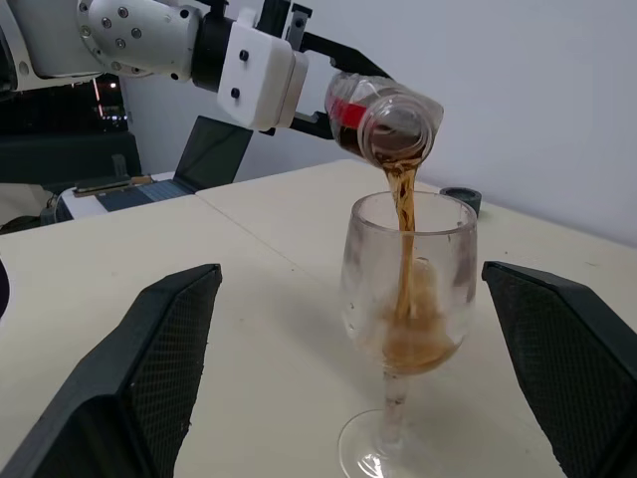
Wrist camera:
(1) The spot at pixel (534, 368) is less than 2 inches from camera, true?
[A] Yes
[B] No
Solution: [B]
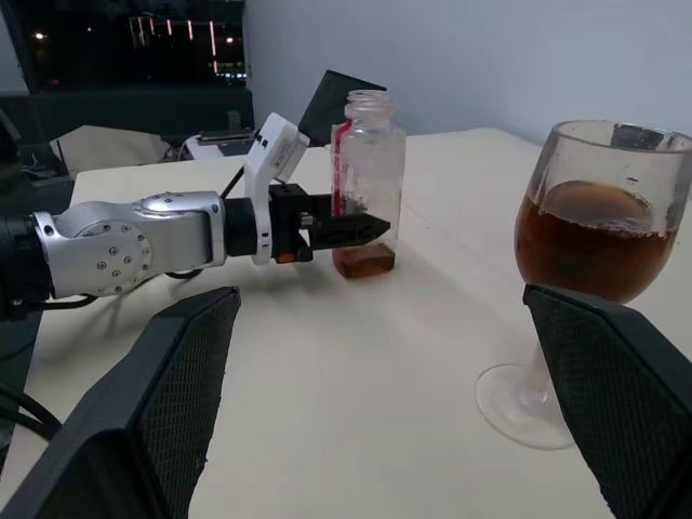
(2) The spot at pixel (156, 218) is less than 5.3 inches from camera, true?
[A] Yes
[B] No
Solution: [B]
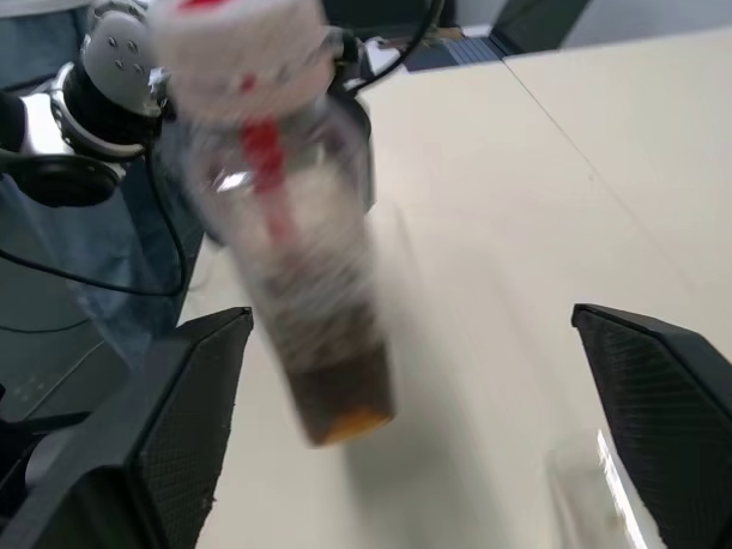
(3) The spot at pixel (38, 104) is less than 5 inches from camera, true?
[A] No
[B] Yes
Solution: [A]
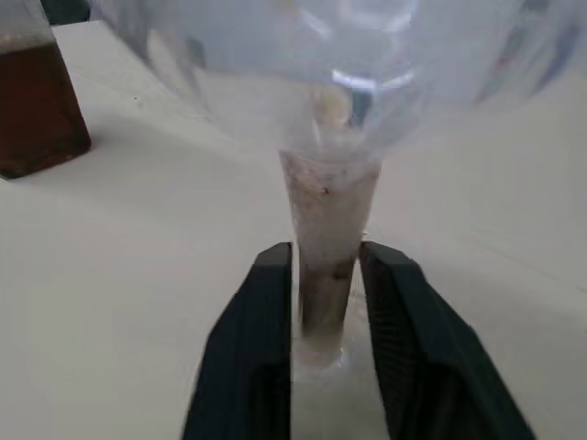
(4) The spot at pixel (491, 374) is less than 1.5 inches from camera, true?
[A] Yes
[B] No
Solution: [B]
